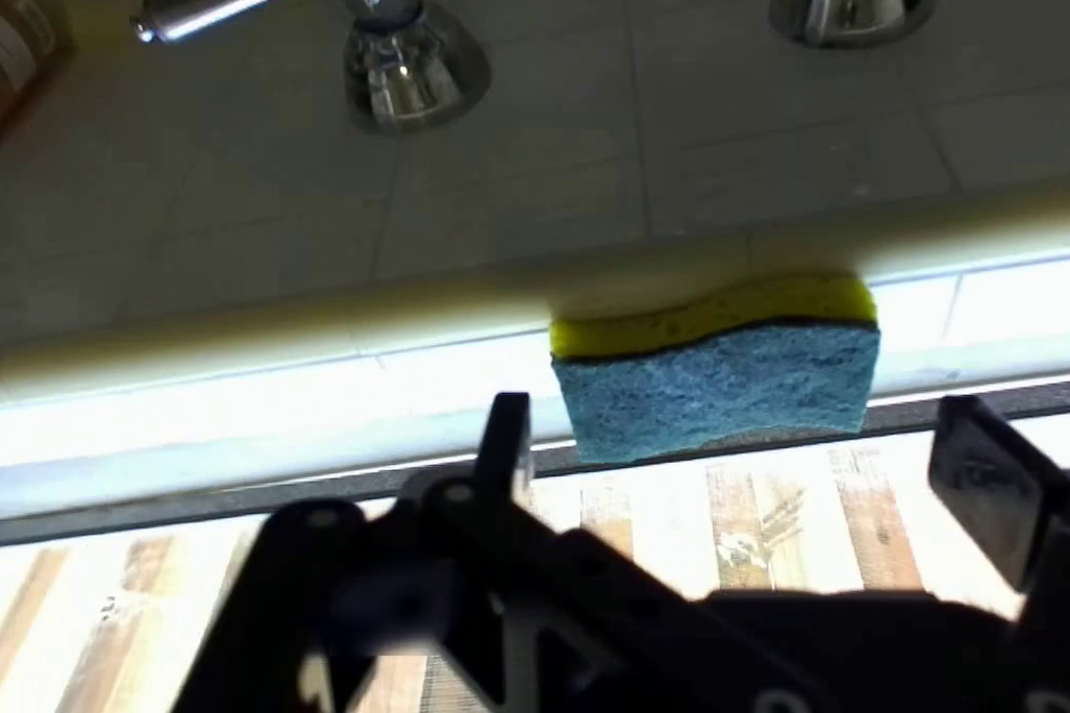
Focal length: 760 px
(1) how long the sponge in real life
Solution: 112 millimetres
(2) How far does the sponge lie from the point of view of this shot?
Solution: 275 millimetres
